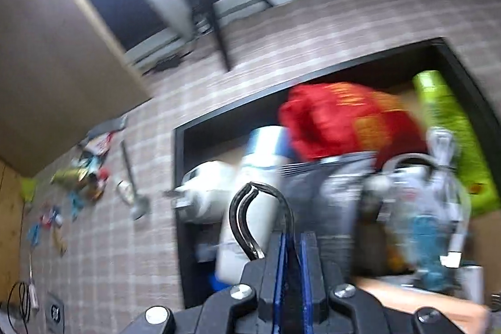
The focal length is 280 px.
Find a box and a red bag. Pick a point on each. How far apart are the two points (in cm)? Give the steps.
Box: pixel (178, 207), depth ≈ 22.3 cm
Red bag: pixel (336, 123), depth ≈ 21.1 cm
Gap across the image ≈ 15.1 cm
Depth gap = 22.3 − 21.1 = 1.2 cm
Distance = √(gap across the image² + depth gap²) = √(15.1² + 1.2²) = 15.1 cm
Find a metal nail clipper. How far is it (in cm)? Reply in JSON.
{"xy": [256, 212], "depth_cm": 21.1}
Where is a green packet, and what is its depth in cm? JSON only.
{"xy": [472, 160], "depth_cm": 21.5}
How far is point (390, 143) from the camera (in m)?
0.207
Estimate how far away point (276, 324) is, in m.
0.071
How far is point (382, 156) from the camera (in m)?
0.204
